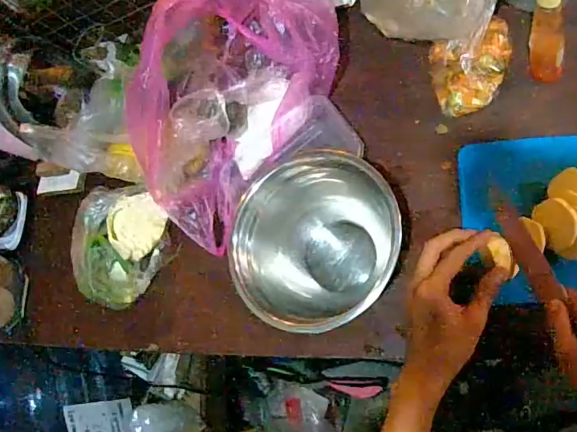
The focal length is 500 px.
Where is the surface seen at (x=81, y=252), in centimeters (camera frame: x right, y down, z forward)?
(-32.1, 4.1, 71.1)

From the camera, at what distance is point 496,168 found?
526 mm

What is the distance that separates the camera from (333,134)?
24.97 inches

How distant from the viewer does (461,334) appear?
425 mm

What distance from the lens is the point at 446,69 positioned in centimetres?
56.0

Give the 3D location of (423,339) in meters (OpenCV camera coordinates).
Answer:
(0.124, 0.114, 0.433)

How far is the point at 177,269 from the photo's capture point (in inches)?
45.84

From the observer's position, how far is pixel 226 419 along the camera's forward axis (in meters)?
1.163

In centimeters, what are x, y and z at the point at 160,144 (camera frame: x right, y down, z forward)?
(-17.0, -9.6, 62.9)

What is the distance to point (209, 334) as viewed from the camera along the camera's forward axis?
3.727ft

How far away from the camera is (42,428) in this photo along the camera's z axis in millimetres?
903

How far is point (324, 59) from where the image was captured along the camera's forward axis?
0.598 metres
